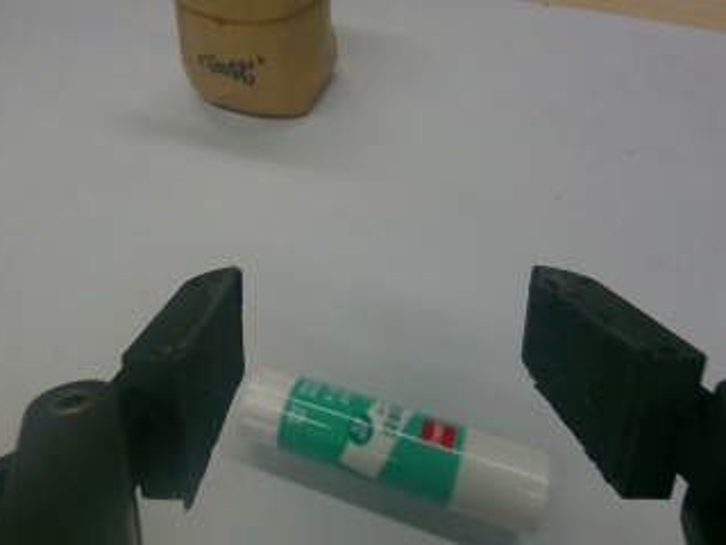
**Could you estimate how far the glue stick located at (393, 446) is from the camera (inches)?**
5.8 inches

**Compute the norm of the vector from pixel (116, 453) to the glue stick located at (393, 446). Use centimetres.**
10.4 centimetres

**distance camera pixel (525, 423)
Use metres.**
0.177 metres

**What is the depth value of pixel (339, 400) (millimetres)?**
157 millimetres

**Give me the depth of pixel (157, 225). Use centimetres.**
23.2 centimetres

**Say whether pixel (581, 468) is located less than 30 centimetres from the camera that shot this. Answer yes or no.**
Yes

